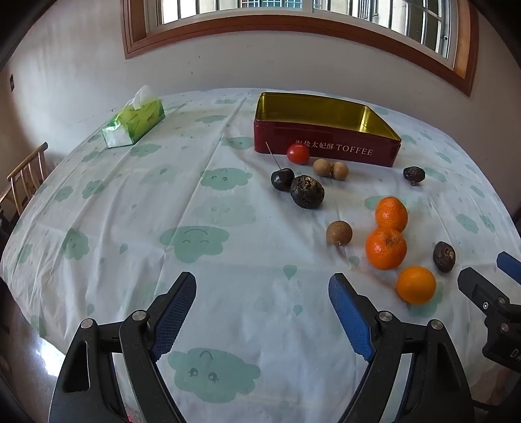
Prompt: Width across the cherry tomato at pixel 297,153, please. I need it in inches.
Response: Looks like 1.2 inches.

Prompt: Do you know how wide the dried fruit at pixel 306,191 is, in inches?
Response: About 1.5 inches across.

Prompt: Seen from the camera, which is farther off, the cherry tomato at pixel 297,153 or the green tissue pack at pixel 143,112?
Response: The green tissue pack is the farther one.

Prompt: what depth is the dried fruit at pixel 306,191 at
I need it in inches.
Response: Roughly 7.8 inches.

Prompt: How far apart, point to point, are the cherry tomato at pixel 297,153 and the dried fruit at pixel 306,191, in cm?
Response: Looks like 7.8 centimetres.

